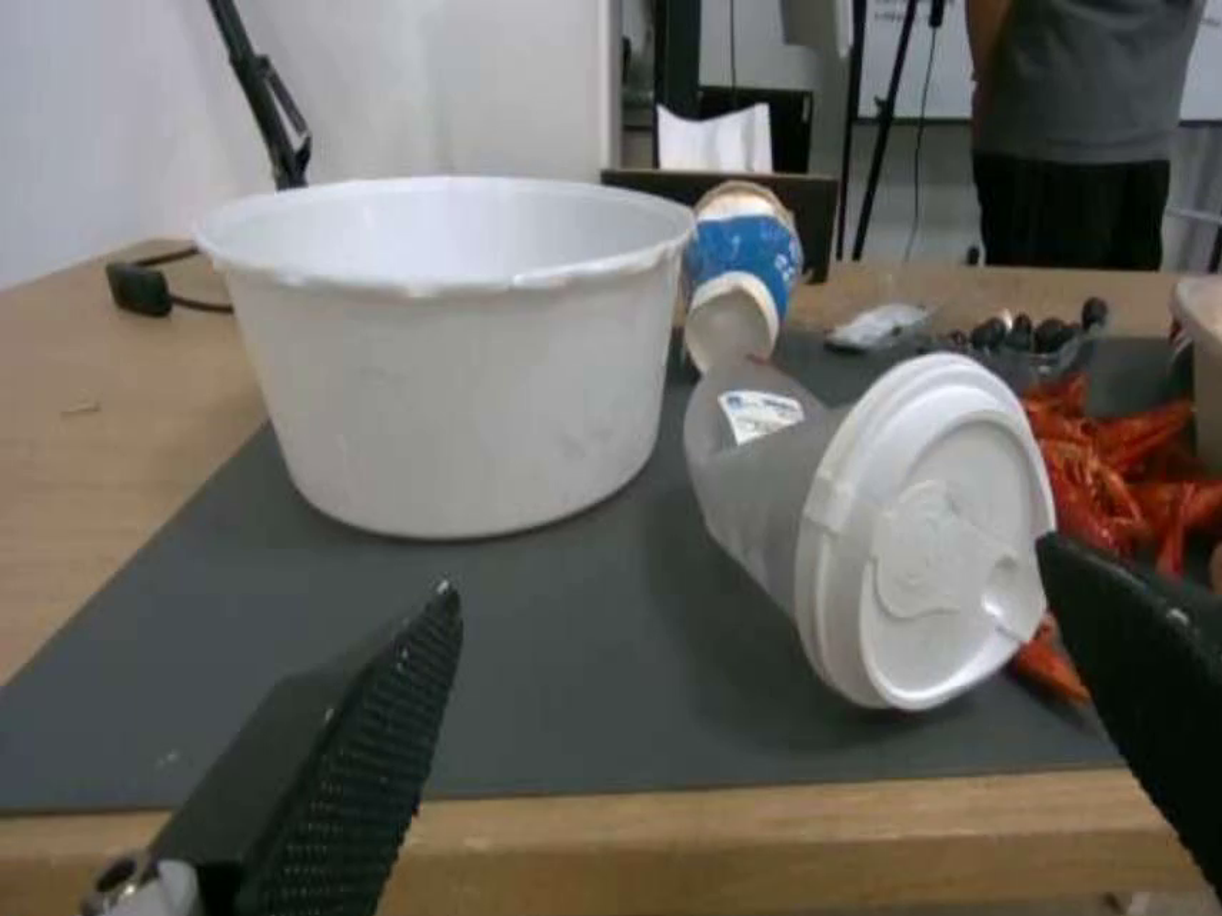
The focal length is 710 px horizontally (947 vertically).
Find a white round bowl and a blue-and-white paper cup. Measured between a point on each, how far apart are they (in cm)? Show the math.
White round bowl: at (455, 337), depth: about 25.6 cm
Blue-and-white paper cup: at (741, 266), depth: about 44.8 cm
Offset across the image: about 13.9 cm
Depth offset = 44.8 - 25.6 = 19.2 cm
Total distance = sqrt(offset across the image^2 + depth offset^2) = sqrt(13.9^2 + 19.2^2) = 23.7 cm
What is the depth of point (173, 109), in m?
0.691
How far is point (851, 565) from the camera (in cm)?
19.3
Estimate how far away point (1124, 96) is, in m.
1.112
